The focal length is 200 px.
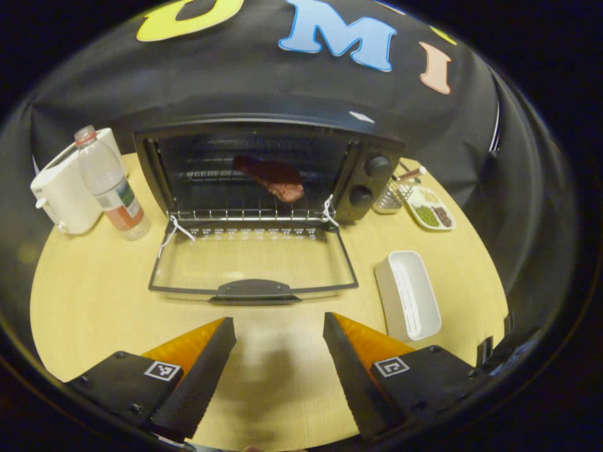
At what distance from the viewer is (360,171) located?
0.267 metres

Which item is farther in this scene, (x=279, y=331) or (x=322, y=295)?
(x=322, y=295)

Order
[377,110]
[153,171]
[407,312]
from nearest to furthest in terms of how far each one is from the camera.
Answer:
[153,171] < [407,312] < [377,110]

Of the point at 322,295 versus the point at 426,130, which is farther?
the point at 426,130

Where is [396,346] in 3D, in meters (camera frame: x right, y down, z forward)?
(0.057, 0.076, 0.085)

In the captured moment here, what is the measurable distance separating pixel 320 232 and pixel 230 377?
28.8 centimetres

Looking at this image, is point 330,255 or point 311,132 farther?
point 330,255

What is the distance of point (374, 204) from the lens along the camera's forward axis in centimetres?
39.4

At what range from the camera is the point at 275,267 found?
28.6cm

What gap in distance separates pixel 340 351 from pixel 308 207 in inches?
10.74

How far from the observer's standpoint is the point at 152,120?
0.565 ft

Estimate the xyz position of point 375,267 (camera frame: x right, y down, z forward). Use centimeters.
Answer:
(12.4, 7.7, 31.3)

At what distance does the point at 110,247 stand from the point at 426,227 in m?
0.651

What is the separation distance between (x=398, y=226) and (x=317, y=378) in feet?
1.160

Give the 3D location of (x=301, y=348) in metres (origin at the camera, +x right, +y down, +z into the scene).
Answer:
(0.005, 0.172, 0.208)

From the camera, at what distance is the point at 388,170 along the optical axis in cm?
26.0

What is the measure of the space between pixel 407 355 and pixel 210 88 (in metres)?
0.630

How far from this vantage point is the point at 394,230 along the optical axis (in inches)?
15.15

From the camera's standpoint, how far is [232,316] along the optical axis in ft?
0.728

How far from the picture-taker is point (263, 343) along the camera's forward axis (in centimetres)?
20.4

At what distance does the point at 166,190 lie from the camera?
0.244 metres

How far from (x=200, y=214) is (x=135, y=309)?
206 mm

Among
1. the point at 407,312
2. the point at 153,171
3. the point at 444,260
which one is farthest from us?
the point at 444,260
